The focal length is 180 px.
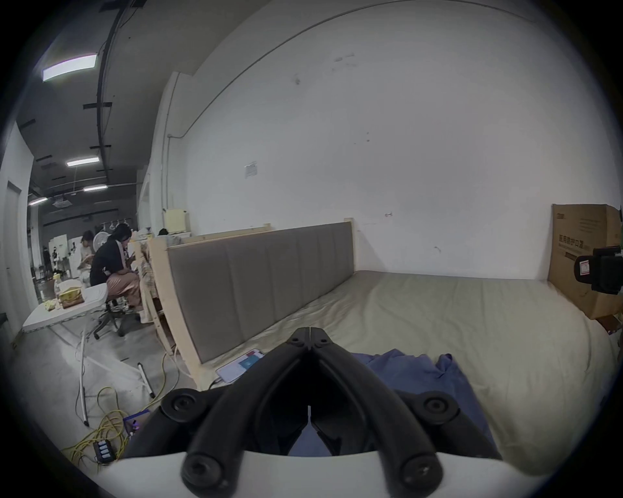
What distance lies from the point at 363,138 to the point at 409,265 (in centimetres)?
94.8

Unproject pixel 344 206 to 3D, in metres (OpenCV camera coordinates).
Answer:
(0.241, -0.327, 1.336)

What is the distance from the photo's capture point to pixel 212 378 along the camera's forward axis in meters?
0.366

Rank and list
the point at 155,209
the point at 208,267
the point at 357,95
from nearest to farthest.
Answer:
the point at 208,267 → the point at 357,95 → the point at 155,209

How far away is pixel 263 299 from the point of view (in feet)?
2.031

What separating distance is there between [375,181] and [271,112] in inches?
53.84

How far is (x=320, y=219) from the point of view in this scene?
57.93 inches

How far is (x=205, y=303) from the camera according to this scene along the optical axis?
0.445 metres

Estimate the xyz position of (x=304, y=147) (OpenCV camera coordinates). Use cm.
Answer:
(-6.2, -88.0, 143.2)

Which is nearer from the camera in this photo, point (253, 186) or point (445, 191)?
point (445, 191)

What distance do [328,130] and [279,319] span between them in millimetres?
1388

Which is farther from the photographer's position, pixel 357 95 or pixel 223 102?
pixel 223 102

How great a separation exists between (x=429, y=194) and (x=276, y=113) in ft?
5.314

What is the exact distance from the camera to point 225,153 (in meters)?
2.103

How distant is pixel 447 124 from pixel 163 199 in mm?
4749

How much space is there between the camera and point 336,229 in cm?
106.4

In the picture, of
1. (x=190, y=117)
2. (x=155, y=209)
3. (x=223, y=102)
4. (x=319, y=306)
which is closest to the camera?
(x=319, y=306)

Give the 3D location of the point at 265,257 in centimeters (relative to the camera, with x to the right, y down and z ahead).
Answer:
(-16.0, 2.7, 62.7)

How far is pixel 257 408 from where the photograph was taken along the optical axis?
0.044 metres

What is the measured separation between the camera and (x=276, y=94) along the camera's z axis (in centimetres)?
148.6

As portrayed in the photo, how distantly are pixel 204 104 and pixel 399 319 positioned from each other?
4136 millimetres

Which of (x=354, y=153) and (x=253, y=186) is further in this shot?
(x=253, y=186)

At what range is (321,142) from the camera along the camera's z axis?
1332 millimetres
